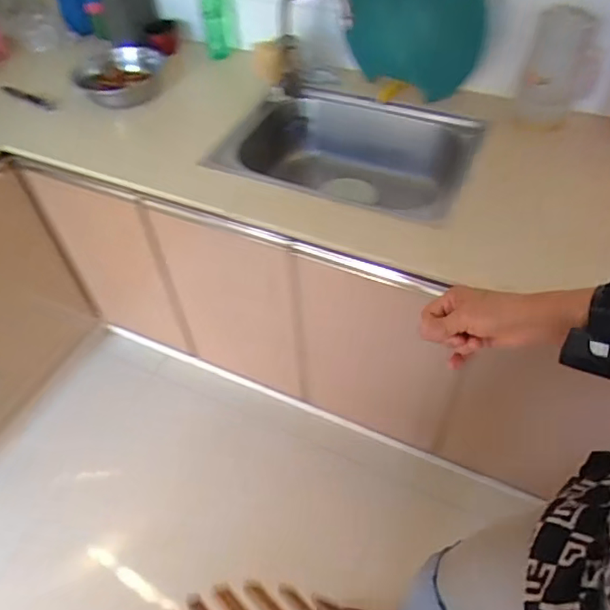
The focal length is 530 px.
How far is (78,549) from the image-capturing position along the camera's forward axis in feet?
4.650

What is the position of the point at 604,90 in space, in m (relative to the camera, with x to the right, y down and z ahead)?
(0.618, -0.442, 1.087)

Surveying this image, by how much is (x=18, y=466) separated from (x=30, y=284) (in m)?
0.593

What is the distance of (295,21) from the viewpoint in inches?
55.37

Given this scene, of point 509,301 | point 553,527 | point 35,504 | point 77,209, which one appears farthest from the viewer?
point 35,504

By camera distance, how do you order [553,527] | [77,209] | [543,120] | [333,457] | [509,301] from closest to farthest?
[553,527] → [509,301] → [543,120] → [77,209] → [333,457]

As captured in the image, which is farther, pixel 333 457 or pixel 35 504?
pixel 35 504

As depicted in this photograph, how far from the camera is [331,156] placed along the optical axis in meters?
1.434

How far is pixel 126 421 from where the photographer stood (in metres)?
1.884

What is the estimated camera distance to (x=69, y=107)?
1.369 meters

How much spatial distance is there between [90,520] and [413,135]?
1.599 metres

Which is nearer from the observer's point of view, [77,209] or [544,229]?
[544,229]

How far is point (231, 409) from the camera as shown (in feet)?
5.771

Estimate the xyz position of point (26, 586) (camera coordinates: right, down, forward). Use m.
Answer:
(-0.703, 0.710, 1.326)

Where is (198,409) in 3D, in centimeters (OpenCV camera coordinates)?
(-36.5, 35.8, 180.2)

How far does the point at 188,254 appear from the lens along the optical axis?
1.316 meters

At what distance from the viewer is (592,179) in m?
1.148

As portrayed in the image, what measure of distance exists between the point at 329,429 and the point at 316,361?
0.285 m

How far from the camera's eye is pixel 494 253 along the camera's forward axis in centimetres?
125.9

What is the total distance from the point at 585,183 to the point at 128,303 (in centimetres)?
130.2

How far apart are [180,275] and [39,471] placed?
90.7 cm

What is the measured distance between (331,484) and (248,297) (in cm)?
58.8

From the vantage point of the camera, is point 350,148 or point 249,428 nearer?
point 350,148
